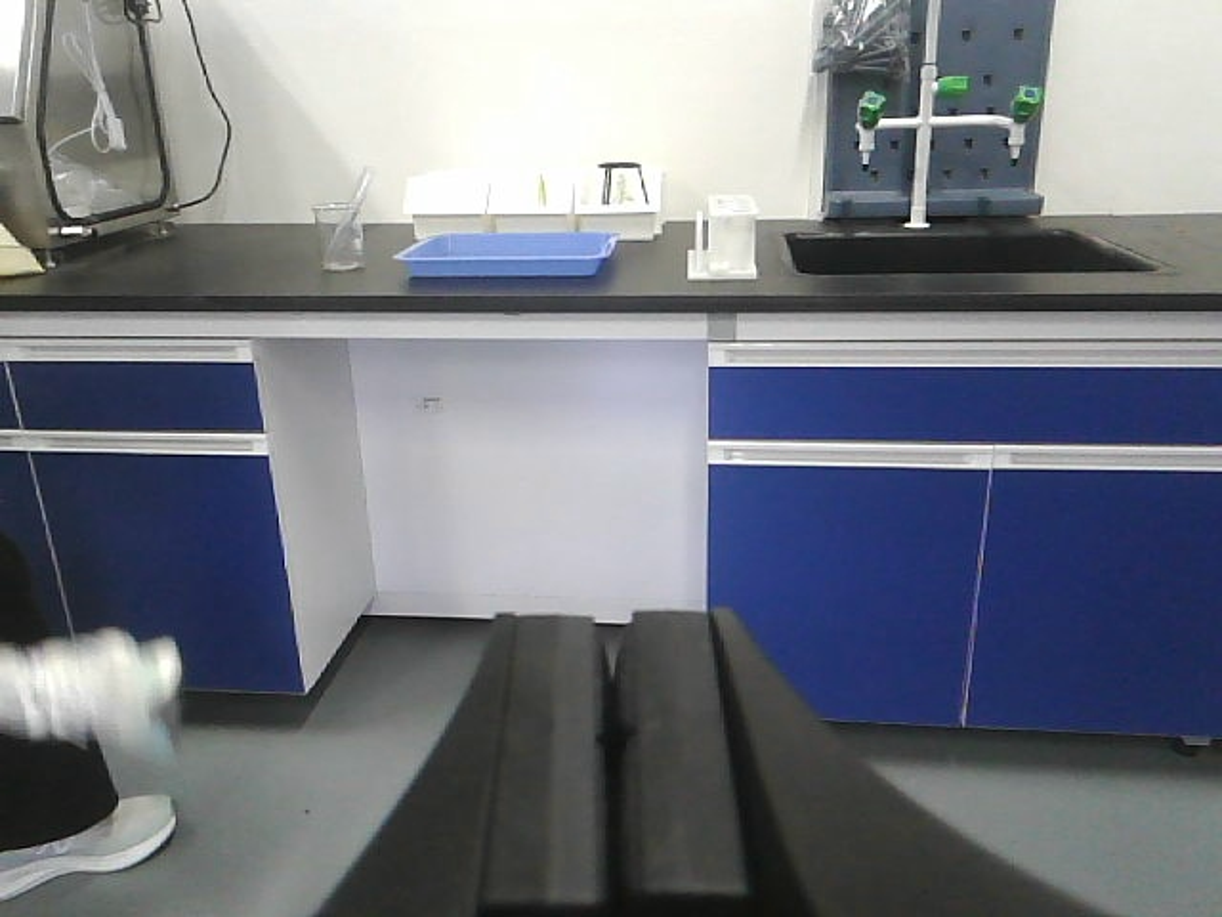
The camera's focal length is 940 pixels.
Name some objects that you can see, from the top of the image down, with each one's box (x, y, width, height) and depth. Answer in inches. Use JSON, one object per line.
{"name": "clear plastic bag", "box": [813, 0, 98, 76], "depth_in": 68.3}
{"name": "clear plastic bag", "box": [50, 151, 91, 69], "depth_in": 65.2}
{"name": "white plastic box", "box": [575, 166, 89, 75], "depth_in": 66.7}
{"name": "white plastic box", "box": [403, 170, 90, 69], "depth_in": 68.9}
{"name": "white plastic box", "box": [487, 170, 88, 63], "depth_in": 71.0}
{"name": "white plastic box", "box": [687, 195, 71, 86], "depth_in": 53.7}
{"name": "glass beaker", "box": [313, 203, 52, 68], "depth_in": 58.7}
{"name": "black sink", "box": [785, 229, 374, 46], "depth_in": 67.7}
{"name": "blue plastic tray", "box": [395, 233, 222, 44], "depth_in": 63.9}
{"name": "blue cabinet", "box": [10, 361, 253, 71], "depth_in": 56.7}
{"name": "blue cabinet", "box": [708, 365, 514, 80], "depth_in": 50.3}
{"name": "blue cabinet", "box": [34, 453, 270, 239], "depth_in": 60.1}
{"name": "blue cabinet", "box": [708, 464, 279, 262], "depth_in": 55.4}
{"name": "blue cabinet", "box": [966, 470, 256, 266], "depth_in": 53.8}
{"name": "white sneaker", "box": [0, 795, 176, 107], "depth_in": 54.8}

